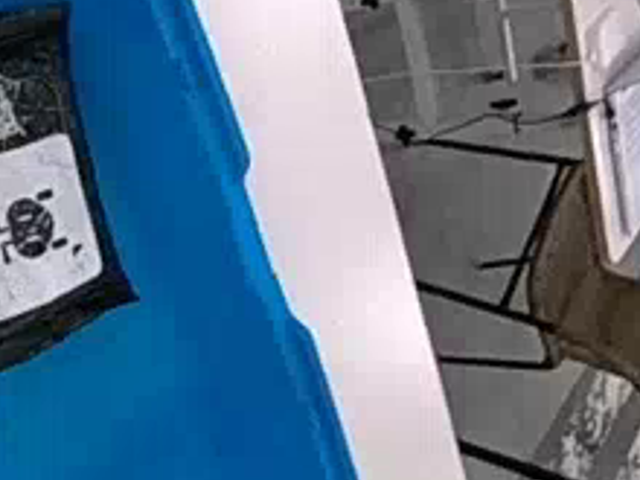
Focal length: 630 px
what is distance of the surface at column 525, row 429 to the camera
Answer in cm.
266.6 centimetres
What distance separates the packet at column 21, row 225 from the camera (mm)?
236 millimetres
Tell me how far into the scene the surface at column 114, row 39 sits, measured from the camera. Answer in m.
0.248 metres
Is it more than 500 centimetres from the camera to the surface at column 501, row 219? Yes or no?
no
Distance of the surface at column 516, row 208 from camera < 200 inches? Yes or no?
yes
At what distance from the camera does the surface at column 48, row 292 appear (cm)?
24.9 centimetres
